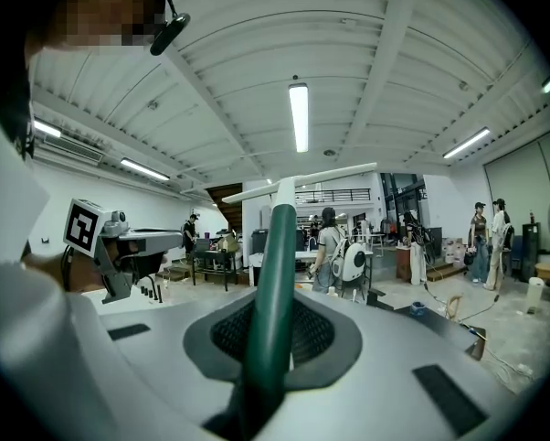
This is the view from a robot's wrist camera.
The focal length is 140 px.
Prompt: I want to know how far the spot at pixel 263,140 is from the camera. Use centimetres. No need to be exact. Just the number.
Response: 228

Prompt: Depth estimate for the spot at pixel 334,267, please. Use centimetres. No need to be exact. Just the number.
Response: 142

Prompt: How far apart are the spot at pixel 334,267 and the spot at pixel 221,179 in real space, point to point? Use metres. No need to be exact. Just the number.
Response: 3.49

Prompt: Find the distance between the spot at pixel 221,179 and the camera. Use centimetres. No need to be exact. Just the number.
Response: 361

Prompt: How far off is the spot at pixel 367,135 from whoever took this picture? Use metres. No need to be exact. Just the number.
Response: 1.99

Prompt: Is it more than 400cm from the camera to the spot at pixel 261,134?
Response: No

